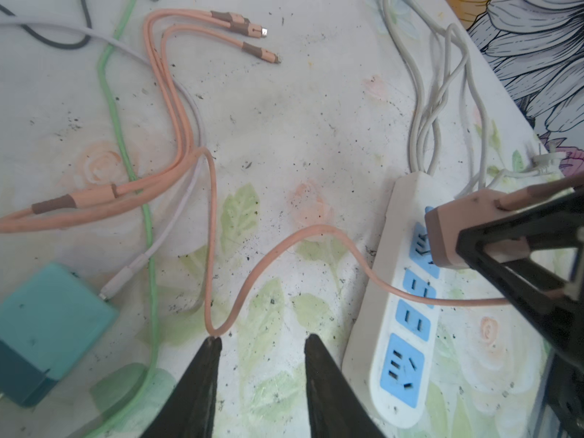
Input: How far is the plug at [453, 234] from where the picture was taken? [mm] Use a full sentence.
Output: Measured from the camera, the plug at [453, 234] is 180 millimeters away.
Input: Identify the one closer to the camera: the strip at [397, 212] or the teal charger at [43, 326]. Use a full sentence.
Output: From the camera's viewpoint, the closer of the strip at [397, 212] and the teal charger at [43, 326] is the teal charger.
Input: how much deeper in the frame is the spot at [279, 108] than the spot at [216, 193]
[mm] Use a full sentence.
Output: How much farther the spot at [279, 108] is than the spot at [216, 193] from the camera: 46 millimeters.
